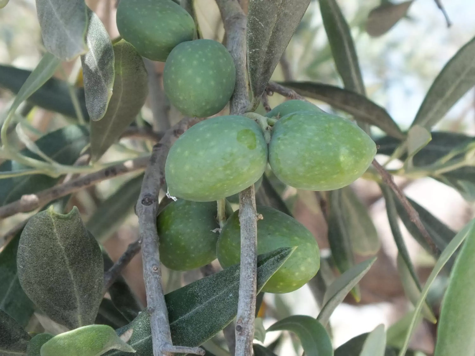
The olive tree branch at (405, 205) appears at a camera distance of 17.9 centimeters.
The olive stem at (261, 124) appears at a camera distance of 14.7 centimeters.
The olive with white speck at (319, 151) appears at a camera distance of 14.0 centimeters.
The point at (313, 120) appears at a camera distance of 14.2 centimeters.
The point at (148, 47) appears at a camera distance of 17.0 centimeters.
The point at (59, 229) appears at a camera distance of 15.3 centimeters.
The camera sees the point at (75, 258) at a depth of 15.8 centimeters.
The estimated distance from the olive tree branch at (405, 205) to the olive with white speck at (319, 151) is 4.9 centimeters.
